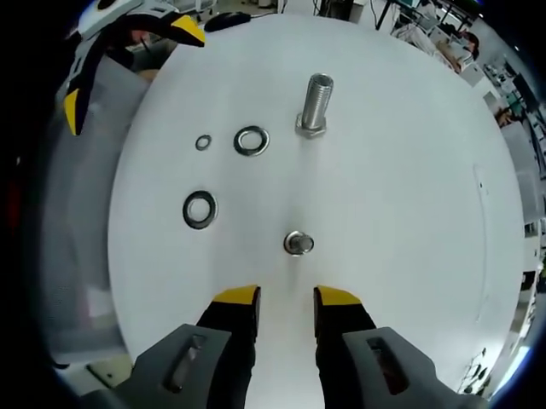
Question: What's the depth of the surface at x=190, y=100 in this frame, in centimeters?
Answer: 18.2 centimeters

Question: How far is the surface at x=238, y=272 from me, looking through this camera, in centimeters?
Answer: 14.5 centimeters

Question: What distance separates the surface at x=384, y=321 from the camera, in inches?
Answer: 5.3 inches

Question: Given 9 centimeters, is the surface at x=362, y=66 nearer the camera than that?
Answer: no

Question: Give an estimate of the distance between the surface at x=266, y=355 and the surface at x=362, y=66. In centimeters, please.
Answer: 40.0 centimeters

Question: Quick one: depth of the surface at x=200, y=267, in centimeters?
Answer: 14.5 centimeters

